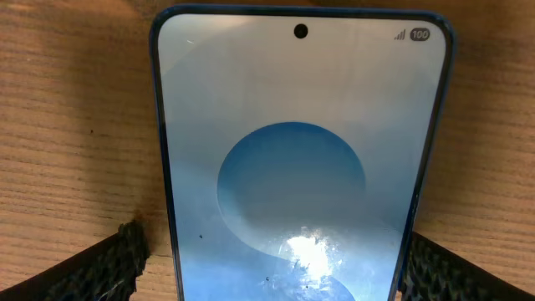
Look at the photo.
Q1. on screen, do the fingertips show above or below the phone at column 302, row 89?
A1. below

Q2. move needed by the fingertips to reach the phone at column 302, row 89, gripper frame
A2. right by 0.9 cm, up by 5.5 cm and back by 0.0 cm

